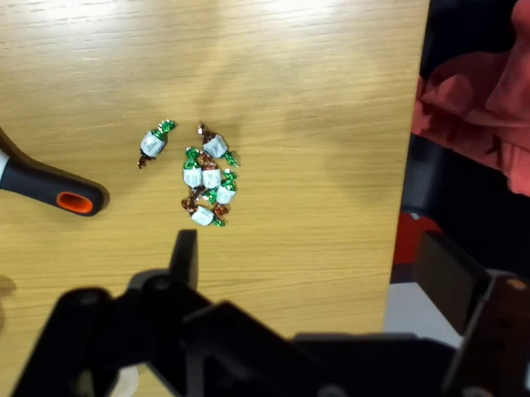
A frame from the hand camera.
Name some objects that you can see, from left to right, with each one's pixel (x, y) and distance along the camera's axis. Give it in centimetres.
- wrapped candy: [154, 141], 42.6 cm
- wrapped candy: [192, 172], 44.3 cm
- wrapped candy: [202, 215], 46.8 cm
- wrapped candy: [211, 177], 45.0 cm
- wrapped candy: [213, 143], 43.2 cm
- wrapped candy: [226, 192], 45.8 cm

